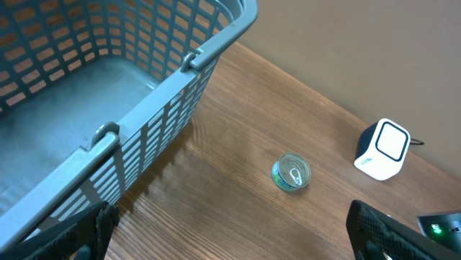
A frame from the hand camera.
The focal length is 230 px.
To be in line with the can, the fingertips should slide 12.4 cm to the right.
